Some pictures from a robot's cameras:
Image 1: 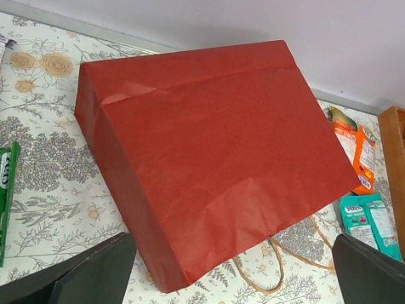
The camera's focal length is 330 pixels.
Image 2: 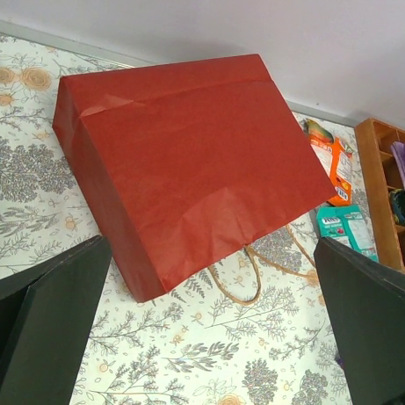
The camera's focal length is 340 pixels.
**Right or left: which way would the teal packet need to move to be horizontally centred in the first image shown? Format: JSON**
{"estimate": "left"}

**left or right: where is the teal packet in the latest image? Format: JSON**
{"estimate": "right"}

